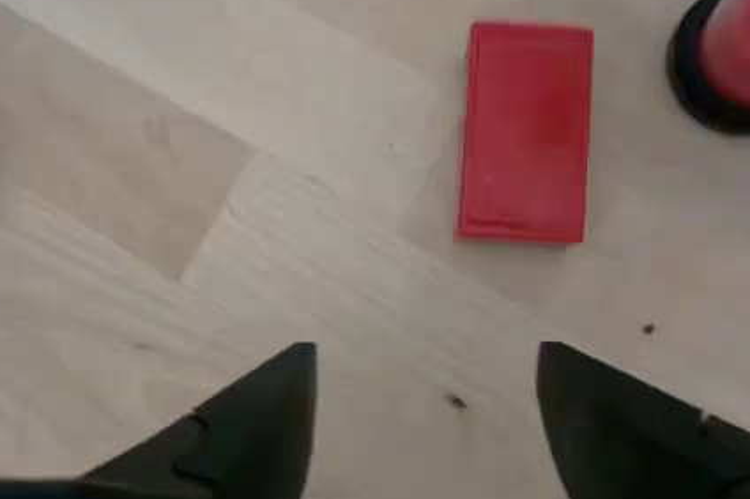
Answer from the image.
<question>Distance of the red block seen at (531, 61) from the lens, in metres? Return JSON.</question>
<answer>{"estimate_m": 0.16}</answer>
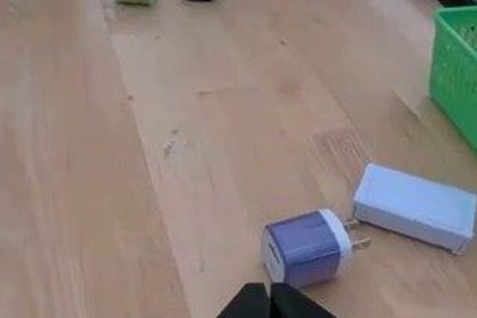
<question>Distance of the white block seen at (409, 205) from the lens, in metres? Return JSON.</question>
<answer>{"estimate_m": 0.27}</answer>
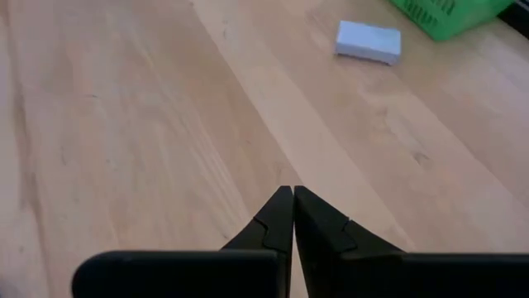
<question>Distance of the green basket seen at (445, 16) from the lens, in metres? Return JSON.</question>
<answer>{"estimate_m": 0.26}</answer>
